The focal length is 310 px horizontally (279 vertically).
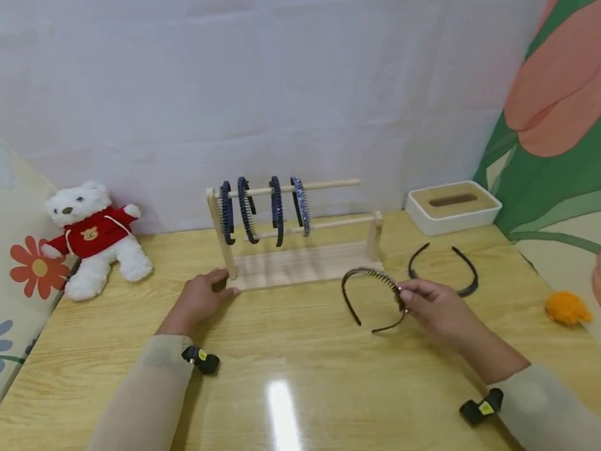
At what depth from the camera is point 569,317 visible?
537 mm

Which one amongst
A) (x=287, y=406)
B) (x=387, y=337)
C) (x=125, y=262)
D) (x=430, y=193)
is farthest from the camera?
(x=430, y=193)

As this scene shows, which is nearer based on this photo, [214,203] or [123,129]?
[214,203]

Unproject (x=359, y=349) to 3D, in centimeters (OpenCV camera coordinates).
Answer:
(10.4, 23.9, 54.7)

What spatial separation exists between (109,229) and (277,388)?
503 mm

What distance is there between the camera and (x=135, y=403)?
0.396m

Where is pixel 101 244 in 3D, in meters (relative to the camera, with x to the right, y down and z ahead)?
(-0.443, 0.048, 0.674)

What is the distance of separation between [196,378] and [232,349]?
0.248 feet

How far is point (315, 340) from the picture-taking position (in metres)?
0.562

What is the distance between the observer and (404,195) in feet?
2.624

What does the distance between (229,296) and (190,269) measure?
15.2 centimetres

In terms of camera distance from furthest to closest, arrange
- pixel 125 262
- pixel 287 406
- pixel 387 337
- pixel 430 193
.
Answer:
pixel 430 193, pixel 125 262, pixel 387 337, pixel 287 406

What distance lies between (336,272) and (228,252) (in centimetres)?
22.8

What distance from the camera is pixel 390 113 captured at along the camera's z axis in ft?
2.126

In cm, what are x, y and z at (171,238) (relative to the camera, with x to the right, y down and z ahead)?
(-33.1, 3.6, 78.3)

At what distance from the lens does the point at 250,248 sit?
73.3 centimetres

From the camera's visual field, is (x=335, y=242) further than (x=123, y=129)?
Yes

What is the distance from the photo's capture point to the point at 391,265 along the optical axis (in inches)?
27.02

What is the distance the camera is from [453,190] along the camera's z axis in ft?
2.485

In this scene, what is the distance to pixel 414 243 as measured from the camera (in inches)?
28.57

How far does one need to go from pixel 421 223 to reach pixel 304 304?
35.1 centimetres

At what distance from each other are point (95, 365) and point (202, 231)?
15.27 inches

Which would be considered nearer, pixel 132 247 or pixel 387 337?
pixel 387 337
